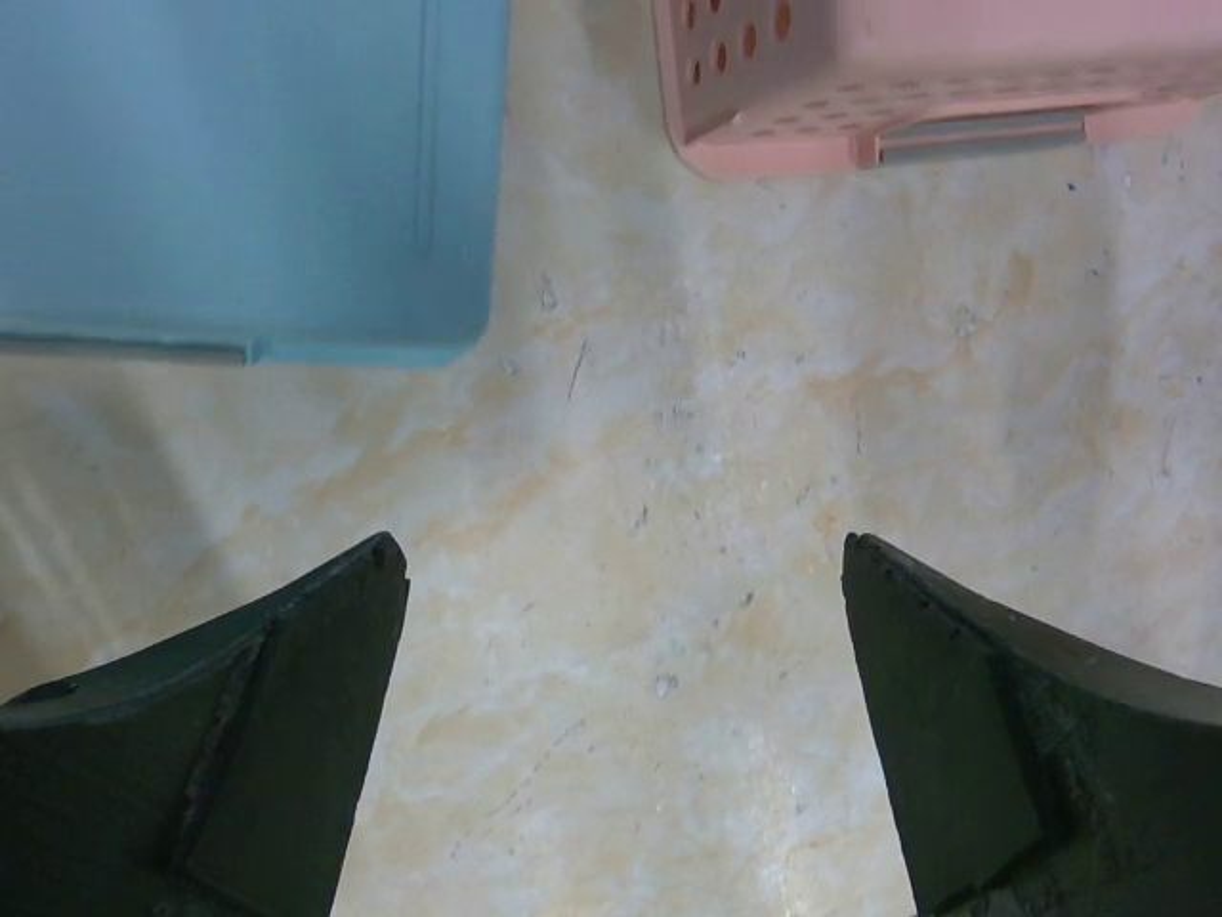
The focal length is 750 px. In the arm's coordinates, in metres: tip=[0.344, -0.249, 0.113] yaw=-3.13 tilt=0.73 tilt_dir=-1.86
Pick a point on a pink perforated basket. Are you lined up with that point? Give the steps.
Pink perforated basket: pixel (917, 77)
Going straight down, the gripper lands at: (552, 467)
Offset right in the picture ≈ 0.072 m
Offset up in the picture ≈ 0.099 m
Picture right, in the arm's axes = (cos(yaw), sin(yaw)) = (cos(-3.13), sin(-3.13)) = (-1.000, -0.012)
Picture up, in the arm's axes = (-sin(yaw), cos(yaw)) = (0.012, -1.000)
Move = offset right * picture right + offset up * picture up = 0.072 * (-1.000, -0.012) + 0.099 * (0.012, -1.000) = (-0.071, -0.100) m
Target = tip + move = (0.344, -0.249) + (-0.071, -0.100) = (0.273, -0.349) m
Length of the move = sqrt((-0.071)^2 + (-0.100)^2) = 0.123 m
Lined up (within 0.02 m)? 0.123 >= 0.02, so no
